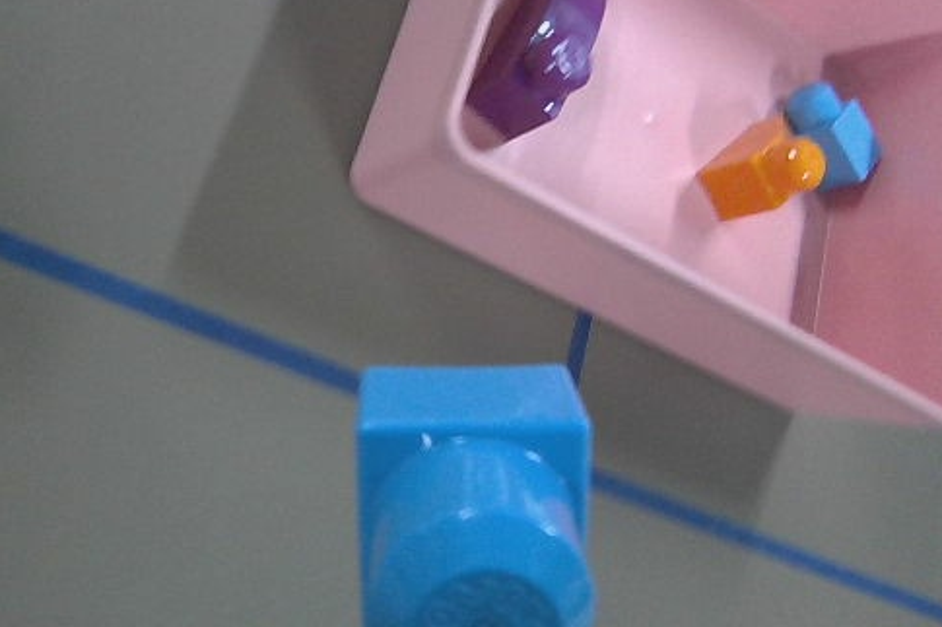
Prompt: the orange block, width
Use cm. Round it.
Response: 6

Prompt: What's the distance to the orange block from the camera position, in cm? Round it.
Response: 47

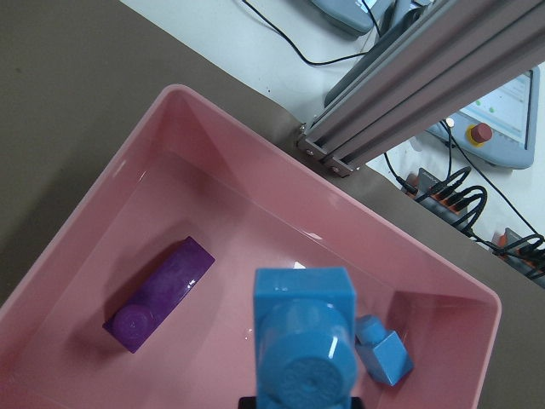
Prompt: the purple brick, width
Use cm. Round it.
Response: 3

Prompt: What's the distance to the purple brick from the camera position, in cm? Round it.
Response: 28

